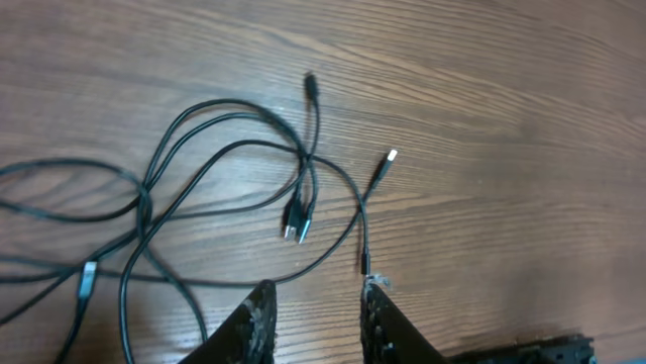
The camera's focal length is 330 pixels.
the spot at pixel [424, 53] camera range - 417 mm
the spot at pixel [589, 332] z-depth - 525 mm
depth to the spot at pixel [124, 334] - 277 mm
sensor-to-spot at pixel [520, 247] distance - 470 mm
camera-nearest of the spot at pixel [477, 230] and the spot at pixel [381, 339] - the spot at pixel [381, 339]
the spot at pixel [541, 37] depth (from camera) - 505 mm
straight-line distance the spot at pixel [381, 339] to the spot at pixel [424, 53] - 418 mm
